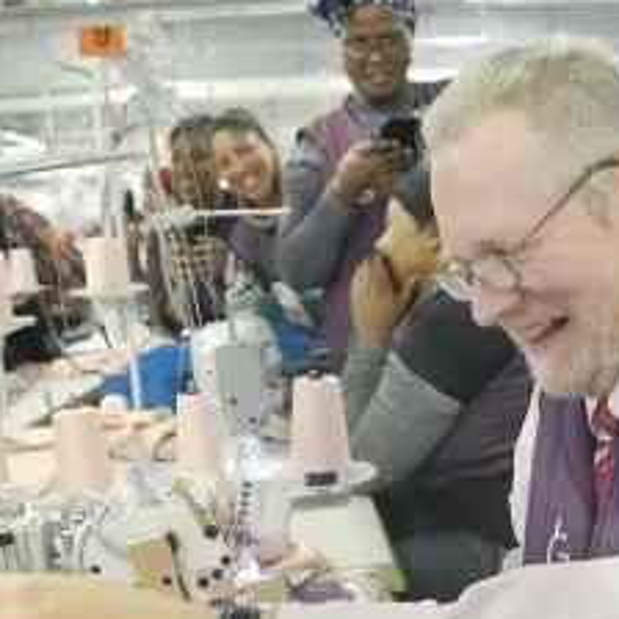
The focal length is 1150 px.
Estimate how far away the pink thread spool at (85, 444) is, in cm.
222.7
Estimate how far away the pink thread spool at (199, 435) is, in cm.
241.8
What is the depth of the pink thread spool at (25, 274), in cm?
397.3
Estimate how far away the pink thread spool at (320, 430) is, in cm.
236.1
